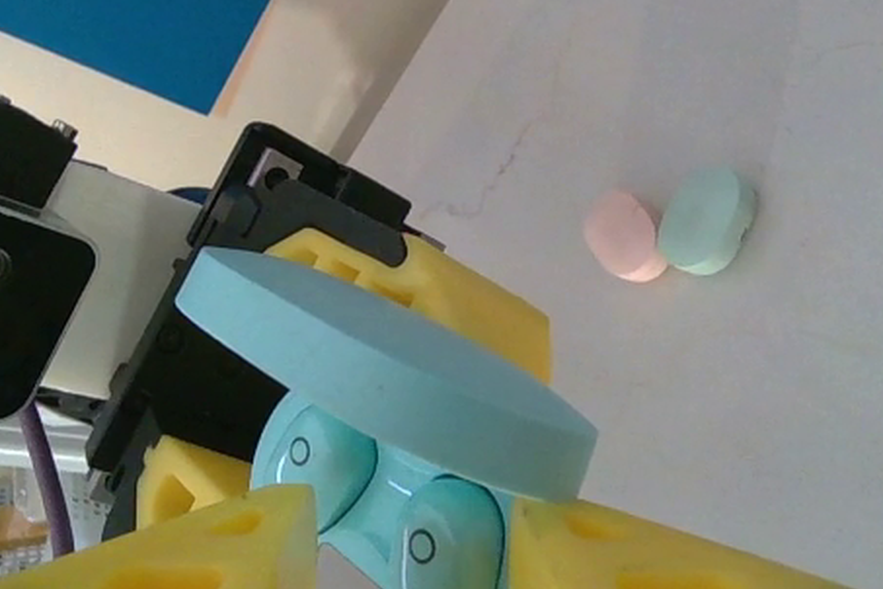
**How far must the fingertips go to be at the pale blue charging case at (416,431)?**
~1.9 cm

